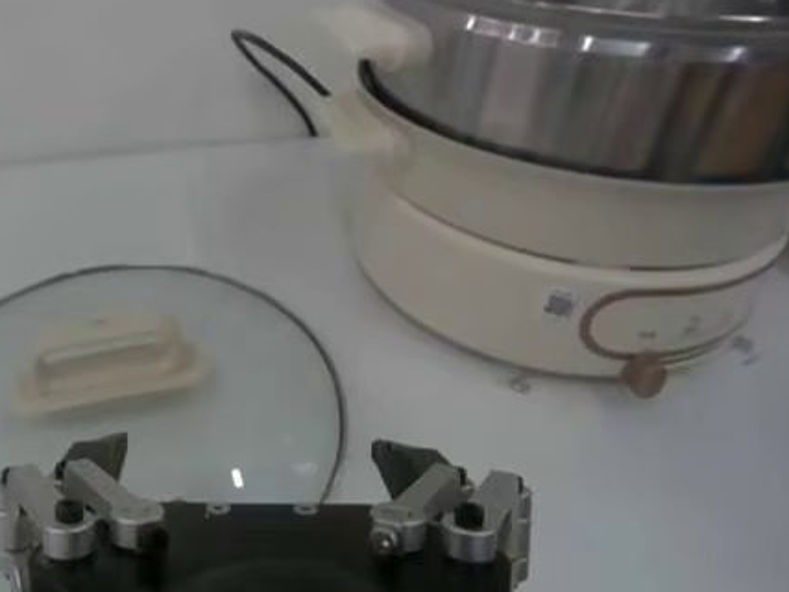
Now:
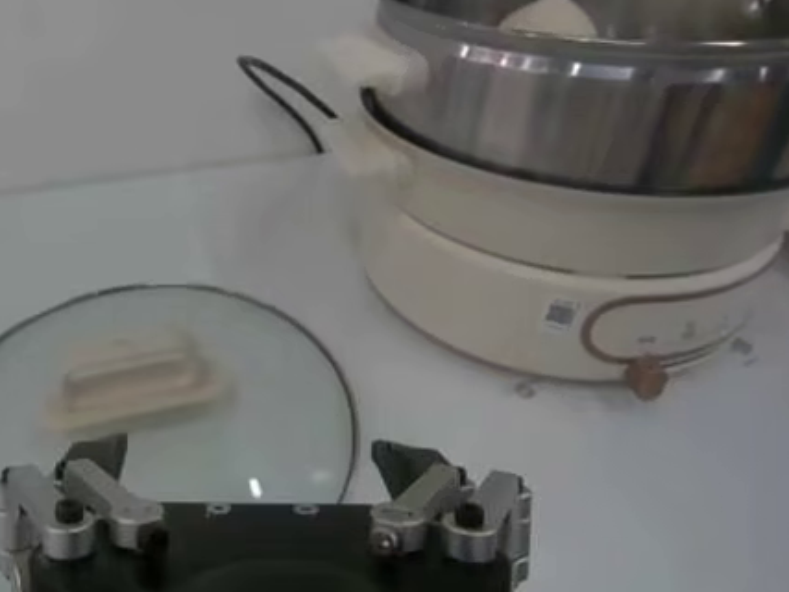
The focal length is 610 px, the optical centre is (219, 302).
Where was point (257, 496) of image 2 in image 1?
[241, 489]
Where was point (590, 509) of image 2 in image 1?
[583, 509]
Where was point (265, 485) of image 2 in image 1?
[247, 476]
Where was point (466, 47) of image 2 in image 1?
[472, 18]
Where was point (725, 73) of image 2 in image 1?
[744, 51]
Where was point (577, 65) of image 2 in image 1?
[589, 39]
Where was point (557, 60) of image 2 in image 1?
[567, 33]
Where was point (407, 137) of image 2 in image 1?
[405, 115]
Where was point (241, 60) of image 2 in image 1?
[234, 34]
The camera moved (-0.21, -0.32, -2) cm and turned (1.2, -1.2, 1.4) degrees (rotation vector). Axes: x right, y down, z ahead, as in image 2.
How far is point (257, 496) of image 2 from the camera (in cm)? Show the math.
Same point in image 1: (241, 489)
Lens distortion: small
Corrected for the turn = (241, 489) rotated by (-1.2, 1.2, -1.4) degrees = (259, 503)
Parallax in y = 503 - 496 = 7 px, too small to triangulate
Estimated depth ≈ 35.2 cm
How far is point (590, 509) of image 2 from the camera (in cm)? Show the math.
Same point in image 1: (583, 509)
Lens distortion: small
Corrected for the turn = (583, 509) rotated by (-1.2, 1.2, -1.4) degrees = (609, 517)
Parallax in x = 609 - 590 = 19 px
Pixels from centre = 609 - 219 = 390 px
Depth = (focal length · move right - pixels from centre · move ahead) / parallax = (610 · (-0.21) - 390 · (-2)) / 19 = (-128.1 - (-780)) / 19 = 651.9 / 19 = 34.3 cm
